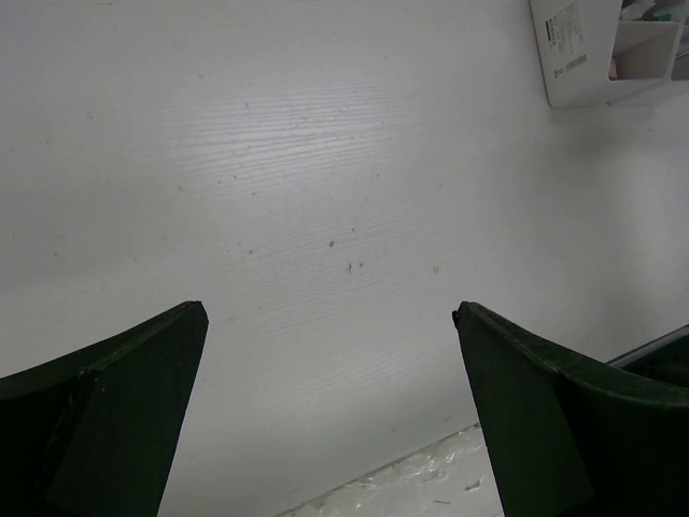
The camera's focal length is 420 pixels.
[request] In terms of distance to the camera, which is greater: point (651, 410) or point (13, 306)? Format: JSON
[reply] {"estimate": "point (13, 306)"}
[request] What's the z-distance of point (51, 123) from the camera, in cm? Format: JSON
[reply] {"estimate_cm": 30}
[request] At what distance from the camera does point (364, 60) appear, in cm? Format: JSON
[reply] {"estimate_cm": 39}
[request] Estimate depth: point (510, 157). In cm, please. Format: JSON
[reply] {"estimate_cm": 45}
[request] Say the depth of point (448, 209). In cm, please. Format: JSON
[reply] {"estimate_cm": 42}
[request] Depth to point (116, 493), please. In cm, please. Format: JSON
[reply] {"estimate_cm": 9}
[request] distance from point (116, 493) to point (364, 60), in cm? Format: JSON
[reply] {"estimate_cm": 39}
